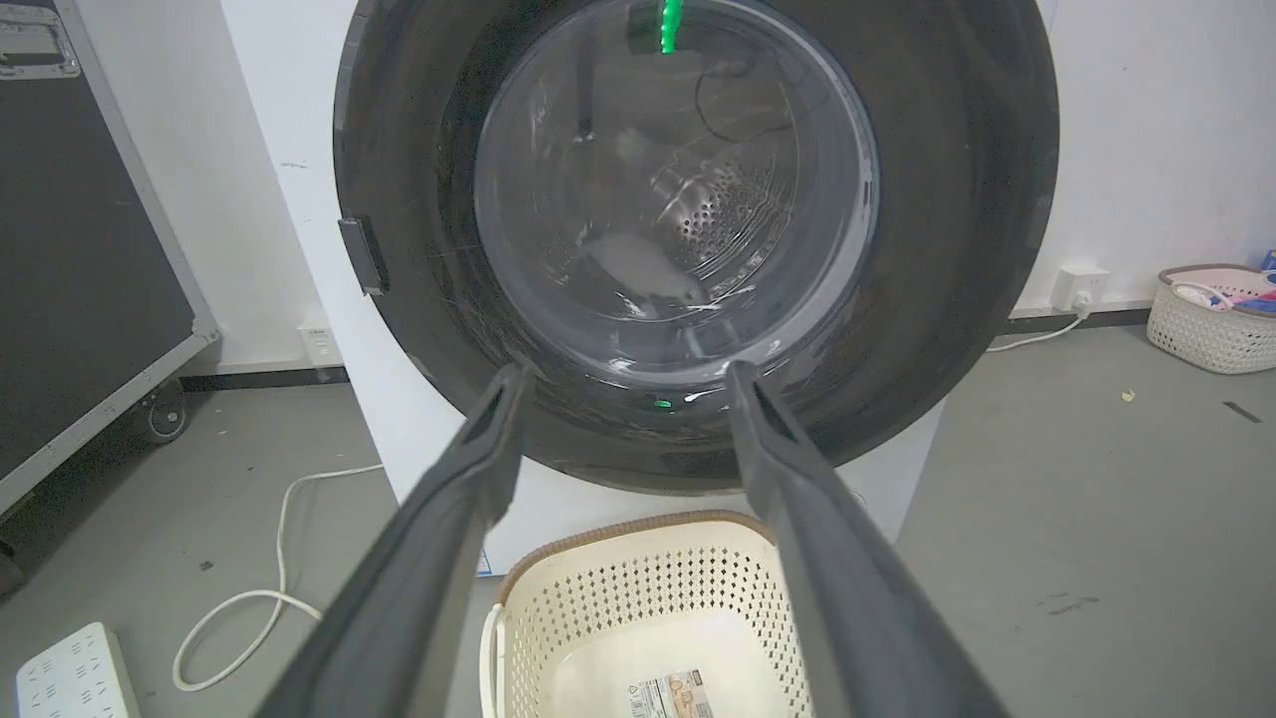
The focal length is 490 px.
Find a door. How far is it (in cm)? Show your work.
Position in the image: (948, 199)
Edges: (348, 247), (1039, 247)
Size in pixels = 1039 - 348 = 691 px
Actual size ~ 49.2 cm
Depth = focal length * actual size / size in pixels = 490 * 49.2 / 691 = 34.9 cm
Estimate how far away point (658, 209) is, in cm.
44.2
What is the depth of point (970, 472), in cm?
76.4
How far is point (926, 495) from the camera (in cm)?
73.0
